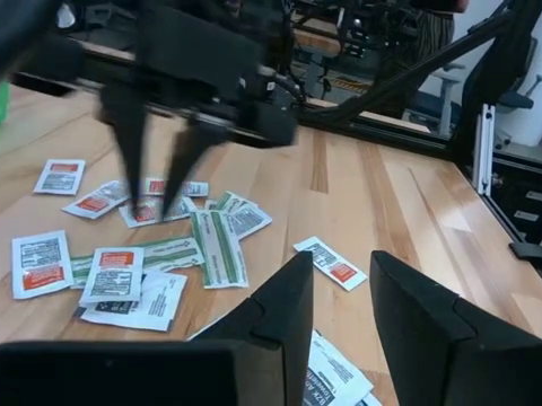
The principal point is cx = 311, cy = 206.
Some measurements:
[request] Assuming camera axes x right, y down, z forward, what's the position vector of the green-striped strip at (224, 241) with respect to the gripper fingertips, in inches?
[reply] (-3.3, 0.4, 7.9)
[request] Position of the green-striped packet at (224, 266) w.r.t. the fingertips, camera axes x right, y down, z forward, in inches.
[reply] (-3.0, 1.1, 6.9)
